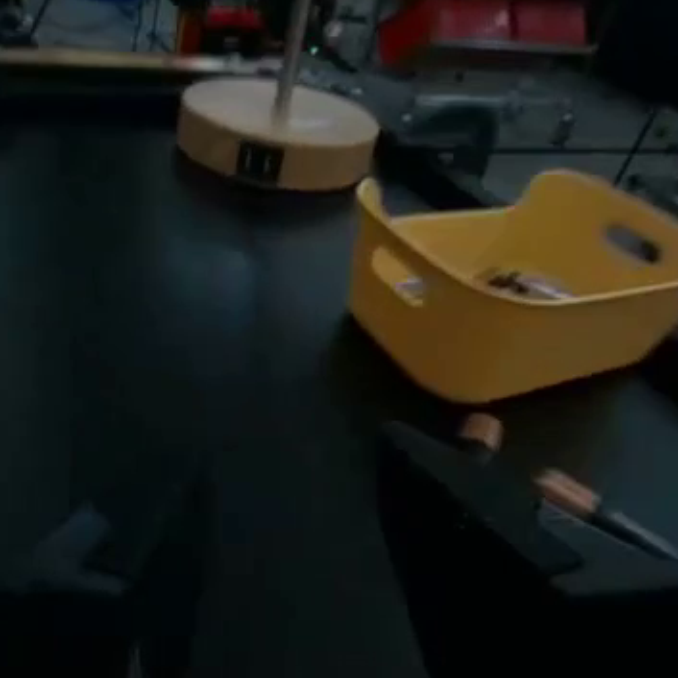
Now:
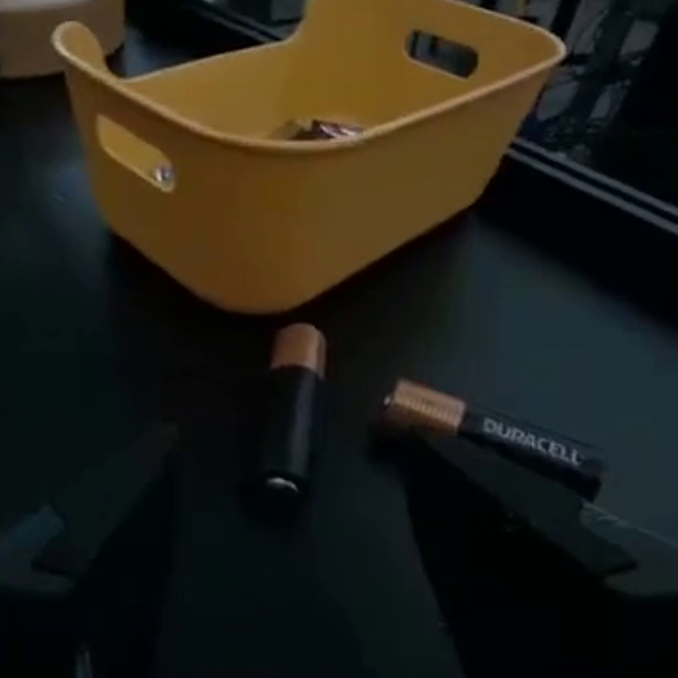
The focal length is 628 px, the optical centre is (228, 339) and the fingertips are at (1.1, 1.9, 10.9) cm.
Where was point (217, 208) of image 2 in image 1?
[449, 325]
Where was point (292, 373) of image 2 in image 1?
[473, 443]
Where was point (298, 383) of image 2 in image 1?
[477, 450]
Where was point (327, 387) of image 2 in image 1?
[495, 459]
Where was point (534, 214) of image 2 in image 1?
out of view
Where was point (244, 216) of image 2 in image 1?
[467, 333]
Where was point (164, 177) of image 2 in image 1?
[413, 296]
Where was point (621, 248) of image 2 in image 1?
out of view
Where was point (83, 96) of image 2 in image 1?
[366, 230]
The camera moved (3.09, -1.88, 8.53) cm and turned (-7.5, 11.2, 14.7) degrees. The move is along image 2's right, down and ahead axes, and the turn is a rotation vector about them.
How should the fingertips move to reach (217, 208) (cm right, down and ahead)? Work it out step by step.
In image 1: (449, 325)
Lens distortion: small
Corrected for the turn = (449, 325) rotated by (7.5, -11.2, -14.7) degrees = (301, 206)
Disparity in x = 301 − 217 = 84 px
Pixels from centre = 301 − 228 = 73 px
Depth = (focal length × move right − pixels from centre × move ahead) / disparity = (628 × 3.09 − 73 × 8.53) / 84 = (1940.52 − 622.69) / 84 = 1317.83 / 84 = 15.7 cm
Right of the camera = (x − centre x) × depth / focal length = (217 − 228) × 15.7 / 628 = -0.3 cm
Down from the camera = (y − centre y) × depth / focal length = (208 − 339) × 15.7 / 628 = -3.3 cm
Offset = (right, down, depth) − fingertips = (-0.3, -3.3, 15.7) − (1.1, 1.9, 10.9) = (-1.4, -5.2, 4.8) cm
Is that point where the fingertips would close? no
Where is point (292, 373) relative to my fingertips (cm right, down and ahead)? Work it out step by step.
In image 1: (473, 443)
Lens distortion: small
Corrected for the turn = (473, 443) rotated by (7.5, -11.2, -14.7) degrees = (347, 311)
Disparity in y = 311 − 373 = -62 px
Pixels from centre = 311 − 339 = -28 px
Depth = (focal length × move down − pixels from centre × move ahead) / disparity = (628 × (-1.88) − (-28) × 8.53) / (-62) = (-1180.64 − (-238.84)) / (-62) = -941.8 / (-62) = 15.2 cm
Right of the camera = (x − centre x) × depth / focal length = (292 − 228) × 15.2 / 628 = 1.5 cm
Down from the camera = (y − centre y) × depth / focal length = (373 − 339) × 15.2 / 628 = 0.8 cm
Offset = (right, down, depth) − fingertips = (1.5, 0.8, 15.2) − (1.1, 1.9, 10.9) = (0.4, -1.1, 4.3) cm
Is that point where the fingertips would close? no
